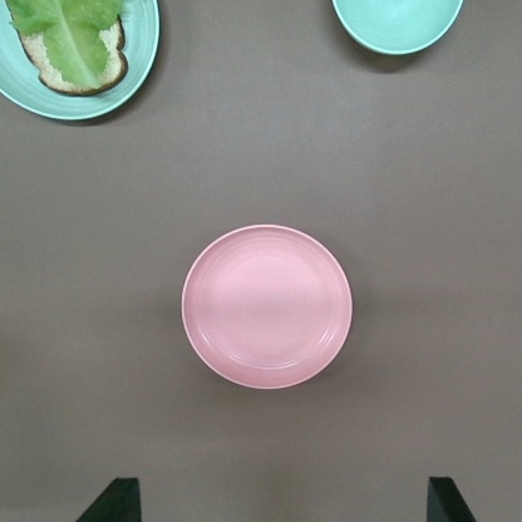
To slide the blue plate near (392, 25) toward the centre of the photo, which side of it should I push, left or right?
right
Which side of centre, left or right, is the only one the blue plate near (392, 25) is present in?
right
